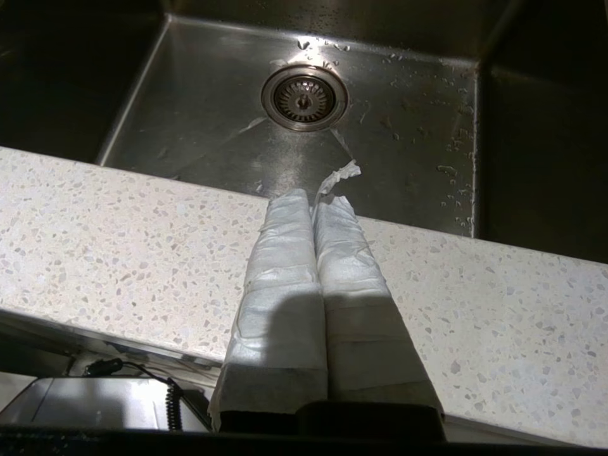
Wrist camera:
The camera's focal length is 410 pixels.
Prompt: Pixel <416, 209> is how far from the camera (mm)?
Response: 510 millimeters

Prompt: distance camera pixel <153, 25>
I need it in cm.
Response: 60.9 centimeters

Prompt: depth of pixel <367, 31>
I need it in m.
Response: 0.601 meters

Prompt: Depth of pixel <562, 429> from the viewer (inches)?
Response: 8.0 inches

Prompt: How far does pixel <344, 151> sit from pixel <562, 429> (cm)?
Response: 39.9 centimeters

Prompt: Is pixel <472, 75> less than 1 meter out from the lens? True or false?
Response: true

